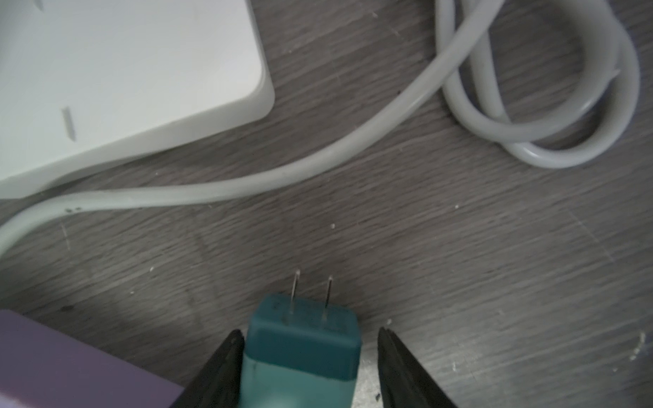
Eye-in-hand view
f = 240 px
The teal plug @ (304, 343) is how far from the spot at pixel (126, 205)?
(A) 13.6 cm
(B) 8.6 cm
(B)

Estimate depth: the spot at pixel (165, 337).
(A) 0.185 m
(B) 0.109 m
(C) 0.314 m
(B)

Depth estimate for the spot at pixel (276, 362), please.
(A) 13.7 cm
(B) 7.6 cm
(B)

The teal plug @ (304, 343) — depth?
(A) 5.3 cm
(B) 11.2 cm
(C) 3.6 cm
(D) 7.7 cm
(D)

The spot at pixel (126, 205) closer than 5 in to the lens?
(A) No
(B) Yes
(B)

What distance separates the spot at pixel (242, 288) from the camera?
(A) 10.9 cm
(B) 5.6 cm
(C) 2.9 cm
(A)

